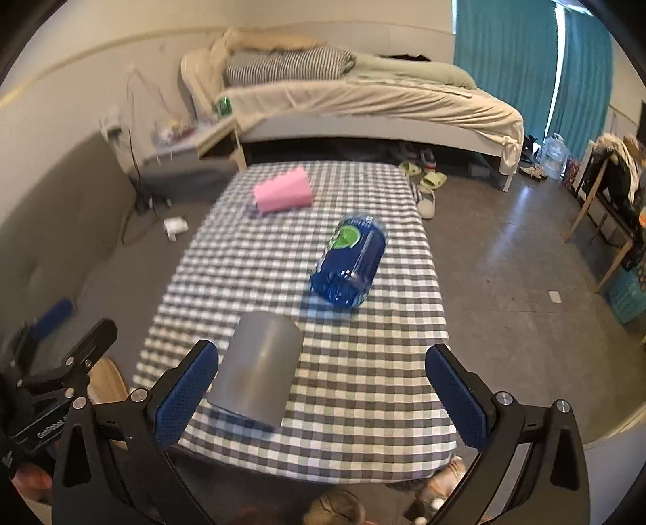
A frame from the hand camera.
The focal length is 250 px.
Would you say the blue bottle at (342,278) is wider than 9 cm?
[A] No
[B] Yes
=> [A]
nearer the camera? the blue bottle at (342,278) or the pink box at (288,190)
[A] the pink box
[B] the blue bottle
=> [B]
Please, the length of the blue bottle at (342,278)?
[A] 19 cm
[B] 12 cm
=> [B]
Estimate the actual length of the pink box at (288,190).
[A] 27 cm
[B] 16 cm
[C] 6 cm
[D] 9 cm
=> [D]
